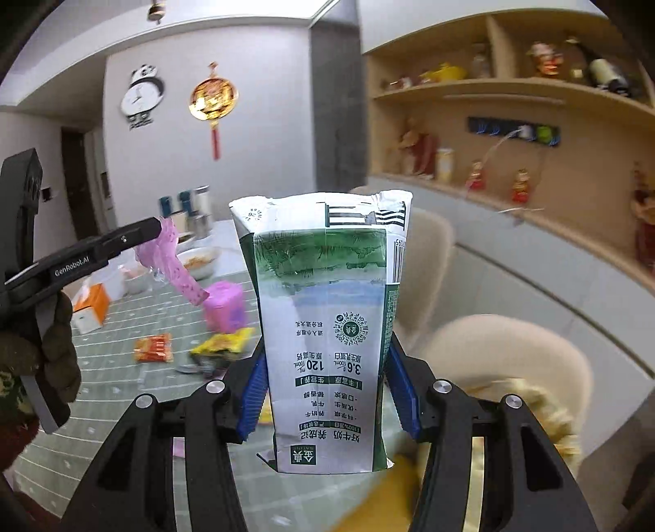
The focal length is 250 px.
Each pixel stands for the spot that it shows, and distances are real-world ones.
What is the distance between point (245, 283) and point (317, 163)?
1642mm

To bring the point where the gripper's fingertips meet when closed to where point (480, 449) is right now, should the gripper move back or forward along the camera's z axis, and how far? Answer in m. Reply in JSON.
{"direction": "forward", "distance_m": 0.069}

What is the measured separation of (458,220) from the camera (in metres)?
0.886

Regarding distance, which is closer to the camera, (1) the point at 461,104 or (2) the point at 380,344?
(2) the point at 380,344

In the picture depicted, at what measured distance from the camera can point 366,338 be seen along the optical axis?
0.308 ft

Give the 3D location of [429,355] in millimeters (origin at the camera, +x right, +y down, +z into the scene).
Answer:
(164, 130, 372)

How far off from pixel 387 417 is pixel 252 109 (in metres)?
2.172

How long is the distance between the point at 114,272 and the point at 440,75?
5.493 ft

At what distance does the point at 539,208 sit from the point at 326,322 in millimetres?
1083

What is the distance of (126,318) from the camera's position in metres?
0.526

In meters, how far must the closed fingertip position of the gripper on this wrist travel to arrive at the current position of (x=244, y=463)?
0.279

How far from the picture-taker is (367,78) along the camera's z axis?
109.7 centimetres

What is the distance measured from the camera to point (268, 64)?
150.8cm

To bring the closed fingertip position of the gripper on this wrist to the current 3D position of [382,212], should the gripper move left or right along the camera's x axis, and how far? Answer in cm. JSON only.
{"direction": "right", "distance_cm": 1.9}

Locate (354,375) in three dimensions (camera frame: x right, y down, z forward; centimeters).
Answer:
(1.0, 4.0, 9.5)

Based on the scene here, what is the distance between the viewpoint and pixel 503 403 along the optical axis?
0.062m

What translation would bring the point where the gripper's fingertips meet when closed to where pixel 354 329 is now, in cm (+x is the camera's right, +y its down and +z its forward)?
(0.9, -1.6, -3.5)

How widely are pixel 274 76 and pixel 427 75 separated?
133.6cm

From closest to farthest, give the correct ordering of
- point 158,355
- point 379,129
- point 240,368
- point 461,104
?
point 240,368, point 158,355, point 461,104, point 379,129

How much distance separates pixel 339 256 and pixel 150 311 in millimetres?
683

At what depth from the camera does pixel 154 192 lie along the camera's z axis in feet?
5.313

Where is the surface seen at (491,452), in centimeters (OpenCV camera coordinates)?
(5.3, 5.8, 5.4)

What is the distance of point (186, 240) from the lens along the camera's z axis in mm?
887

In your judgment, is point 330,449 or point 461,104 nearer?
point 330,449

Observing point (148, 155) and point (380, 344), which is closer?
point (380, 344)

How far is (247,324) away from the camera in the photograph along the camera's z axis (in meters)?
0.526

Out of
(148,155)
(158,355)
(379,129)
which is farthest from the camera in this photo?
(148,155)
